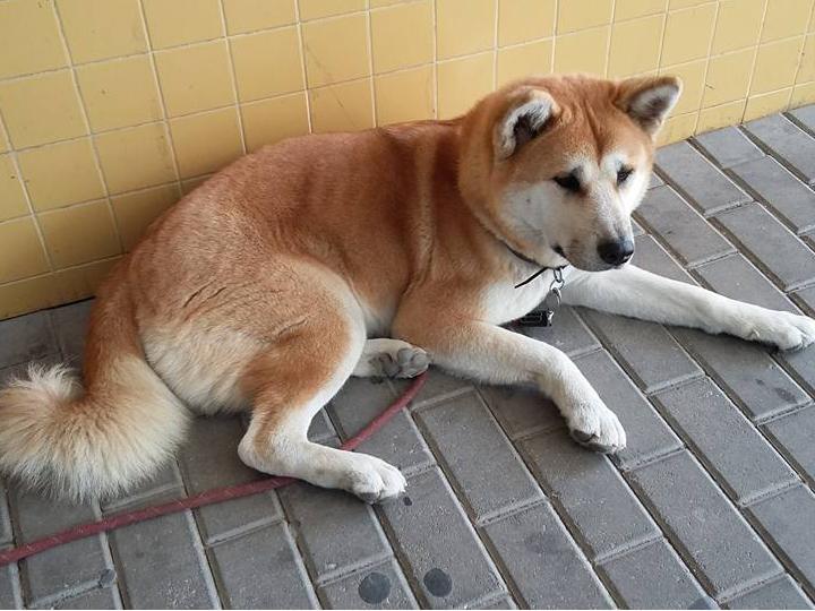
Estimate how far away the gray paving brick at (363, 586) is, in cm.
208.8
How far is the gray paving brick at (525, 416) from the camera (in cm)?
250.8
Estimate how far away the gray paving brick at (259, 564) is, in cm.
212.9
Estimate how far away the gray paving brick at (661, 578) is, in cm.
209.4
